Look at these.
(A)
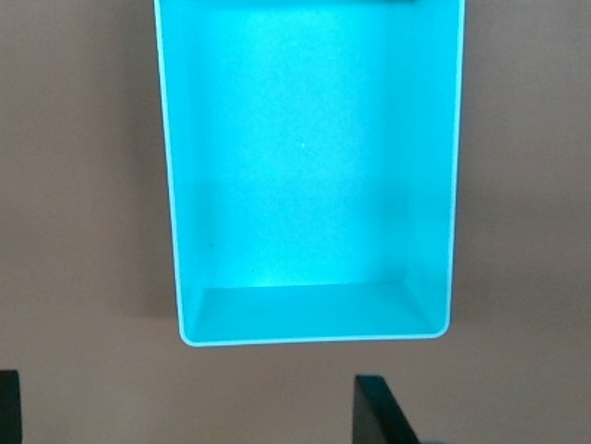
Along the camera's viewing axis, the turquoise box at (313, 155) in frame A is 57 centimeters out.
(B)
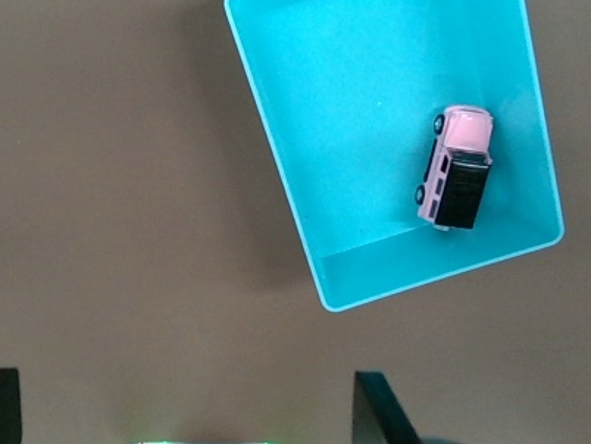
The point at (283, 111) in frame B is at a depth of 59 centimeters.
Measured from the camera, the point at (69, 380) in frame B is 68 centimeters away.
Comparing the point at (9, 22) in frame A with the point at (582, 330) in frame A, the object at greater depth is the point at (582, 330) in frame A.
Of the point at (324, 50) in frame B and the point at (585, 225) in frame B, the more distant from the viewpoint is the point at (585, 225) in frame B.
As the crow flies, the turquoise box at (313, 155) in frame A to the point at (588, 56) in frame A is 28 centimeters.
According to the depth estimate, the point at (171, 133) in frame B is 59 centimeters from the camera.
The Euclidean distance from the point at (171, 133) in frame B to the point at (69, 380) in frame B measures 33 centimeters.
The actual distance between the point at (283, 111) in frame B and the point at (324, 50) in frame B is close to 7 centimeters.
